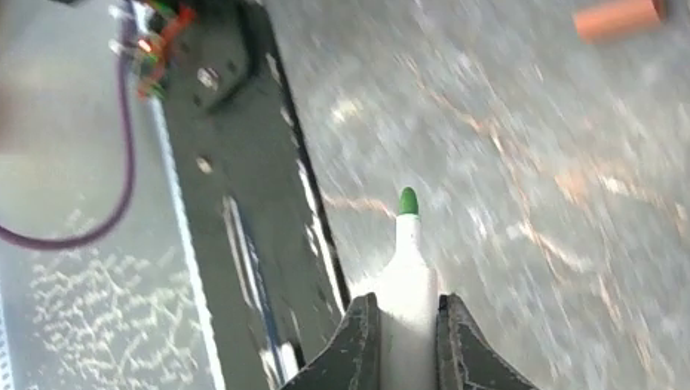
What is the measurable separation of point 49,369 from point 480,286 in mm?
461

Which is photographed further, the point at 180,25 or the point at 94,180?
the point at 94,180

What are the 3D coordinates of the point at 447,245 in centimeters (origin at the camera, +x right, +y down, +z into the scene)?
(4.7, 2.3, 28.8)

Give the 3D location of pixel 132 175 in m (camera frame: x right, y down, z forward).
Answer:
(-0.146, -0.012, 0.469)

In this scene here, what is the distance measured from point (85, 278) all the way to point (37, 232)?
108 mm

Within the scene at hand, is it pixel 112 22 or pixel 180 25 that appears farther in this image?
pixel 112 22

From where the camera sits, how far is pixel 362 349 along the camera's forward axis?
0.106 metres

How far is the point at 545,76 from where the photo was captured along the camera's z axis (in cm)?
25.7

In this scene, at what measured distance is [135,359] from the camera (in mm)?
482

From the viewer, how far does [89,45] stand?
0.557 meters

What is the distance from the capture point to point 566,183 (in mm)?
248

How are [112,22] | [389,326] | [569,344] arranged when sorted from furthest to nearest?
[112,22] > [569,344] > [389,326]

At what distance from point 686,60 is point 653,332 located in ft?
0.323

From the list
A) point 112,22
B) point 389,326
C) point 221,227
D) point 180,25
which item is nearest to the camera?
point 389,326

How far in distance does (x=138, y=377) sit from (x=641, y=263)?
0.378 m

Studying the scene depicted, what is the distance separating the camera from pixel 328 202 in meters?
0.346

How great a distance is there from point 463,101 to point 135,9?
310 mm

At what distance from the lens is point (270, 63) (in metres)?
0.385

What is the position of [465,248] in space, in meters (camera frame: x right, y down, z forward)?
(0.054, 0.024, 0.281)

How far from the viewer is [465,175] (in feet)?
0.928

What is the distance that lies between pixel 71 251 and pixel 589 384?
0.460 meters

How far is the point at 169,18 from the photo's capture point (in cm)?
43.9

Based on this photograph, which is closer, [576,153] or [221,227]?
[576,153]
